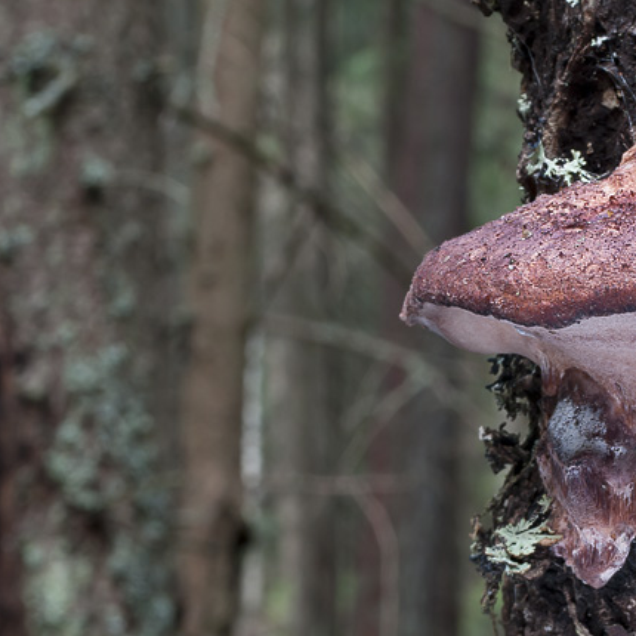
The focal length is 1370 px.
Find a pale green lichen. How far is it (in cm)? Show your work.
Location: (522, 540)
Edges: (493, 562), (549, 506)
Size in the image = sqrt((549 - 493)**2 + (562 - 506)**2) = 79 px
Physical size ~ 1.8 cm
Depth = focal length * physical size / size in the image = 1370 * 1.8 / 79 = 31.2 cm
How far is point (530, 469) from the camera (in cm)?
33.3
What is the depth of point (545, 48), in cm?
33.8
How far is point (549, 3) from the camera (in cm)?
33.2
